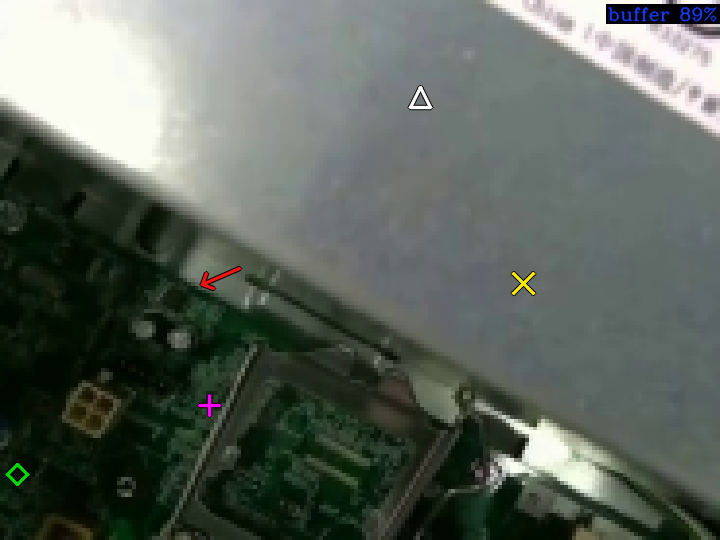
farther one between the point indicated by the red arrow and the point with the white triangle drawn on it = The point indicated by the red arrow
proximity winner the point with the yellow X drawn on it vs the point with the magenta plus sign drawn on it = The point with the yellow X drawn on it
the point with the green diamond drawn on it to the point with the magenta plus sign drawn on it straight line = 2 inches
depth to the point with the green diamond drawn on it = 7 inches
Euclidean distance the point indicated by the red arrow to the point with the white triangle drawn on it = 6 inches
